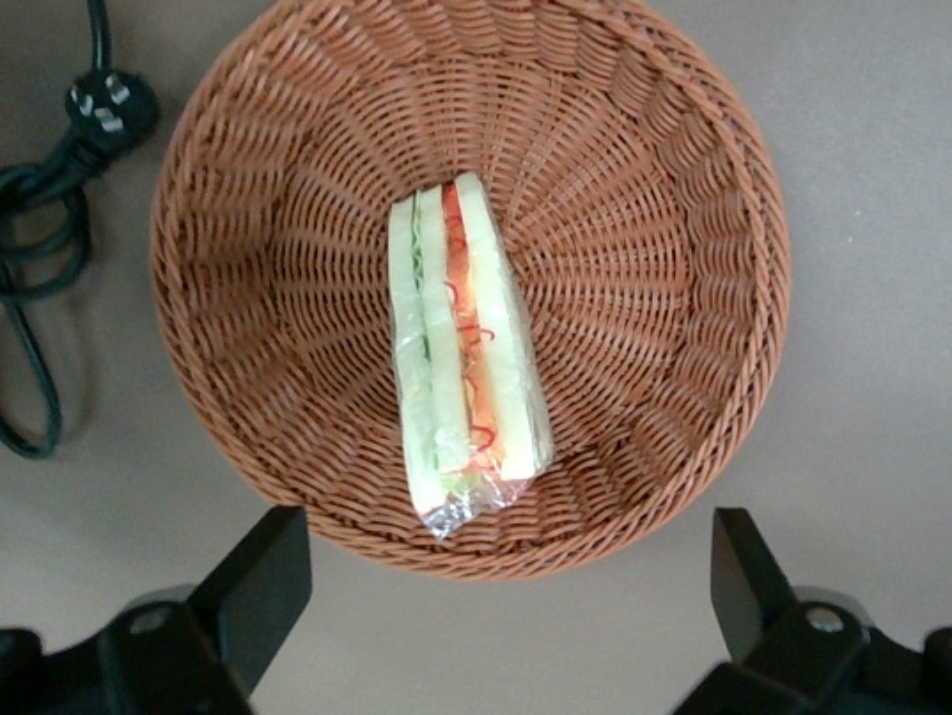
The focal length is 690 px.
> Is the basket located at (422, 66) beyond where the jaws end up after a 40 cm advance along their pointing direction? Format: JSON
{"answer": false}
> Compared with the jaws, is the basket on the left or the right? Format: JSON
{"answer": "left"}
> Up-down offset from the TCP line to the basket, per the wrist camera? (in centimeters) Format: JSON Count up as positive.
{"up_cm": 13.4}
